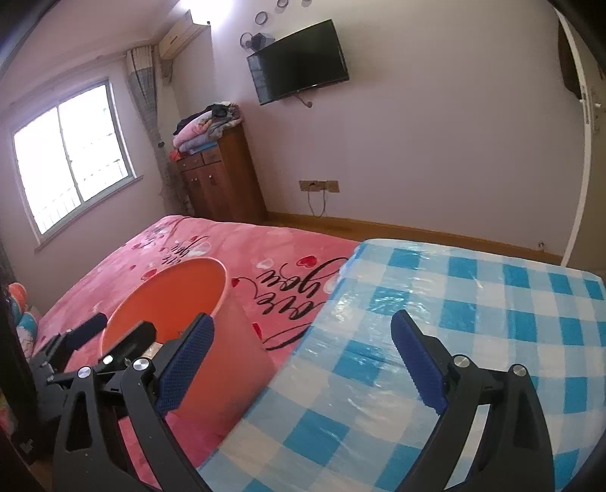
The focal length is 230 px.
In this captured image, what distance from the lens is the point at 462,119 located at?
2.886ft

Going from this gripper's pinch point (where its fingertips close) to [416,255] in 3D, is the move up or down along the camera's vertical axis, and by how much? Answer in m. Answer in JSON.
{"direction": "up", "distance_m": 0.027}

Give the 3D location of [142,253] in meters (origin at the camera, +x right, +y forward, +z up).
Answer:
(-0.884, 1.047, -0.014)

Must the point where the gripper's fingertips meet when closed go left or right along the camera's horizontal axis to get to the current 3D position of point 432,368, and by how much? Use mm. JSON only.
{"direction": "right", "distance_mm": 47}

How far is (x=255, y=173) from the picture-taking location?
2028 mm

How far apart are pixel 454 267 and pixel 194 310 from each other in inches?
18.03

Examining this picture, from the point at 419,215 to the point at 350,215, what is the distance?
20.77 inches

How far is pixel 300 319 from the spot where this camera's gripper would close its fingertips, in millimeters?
376

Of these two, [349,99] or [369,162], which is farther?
[369,162]

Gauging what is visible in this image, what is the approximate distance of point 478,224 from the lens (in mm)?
1139

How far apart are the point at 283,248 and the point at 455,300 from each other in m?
0.539

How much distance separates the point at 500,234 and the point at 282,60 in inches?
69.98

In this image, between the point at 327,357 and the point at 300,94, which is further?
the point at 300,94

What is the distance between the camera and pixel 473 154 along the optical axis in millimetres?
951

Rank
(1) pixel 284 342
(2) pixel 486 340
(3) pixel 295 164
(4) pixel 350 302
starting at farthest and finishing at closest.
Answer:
(3) pixel 295 164 → (1) pixel 284 342 → (4) pixel 350 302 → (2) pixel 486 340

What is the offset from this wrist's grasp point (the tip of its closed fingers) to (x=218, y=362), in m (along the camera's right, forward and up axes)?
(-0.091, 0.081, -0.079)

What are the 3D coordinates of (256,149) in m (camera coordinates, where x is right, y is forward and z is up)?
(-0.420, 1.859, 0.879)

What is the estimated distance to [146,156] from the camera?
2054 mm

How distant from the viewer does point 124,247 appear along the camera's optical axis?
4.137ft

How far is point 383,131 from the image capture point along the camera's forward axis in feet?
3.951

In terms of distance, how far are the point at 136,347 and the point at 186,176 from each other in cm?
251.7

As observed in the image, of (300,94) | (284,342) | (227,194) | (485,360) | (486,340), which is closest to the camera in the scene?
(485,360)

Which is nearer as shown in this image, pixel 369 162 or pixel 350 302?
pixel 350 302

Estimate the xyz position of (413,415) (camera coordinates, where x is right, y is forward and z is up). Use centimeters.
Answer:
(11.9, 18.9, -18.2)

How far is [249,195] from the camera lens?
6.645ft

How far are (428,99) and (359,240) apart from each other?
104.4 centimetres

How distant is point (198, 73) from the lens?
1669mm
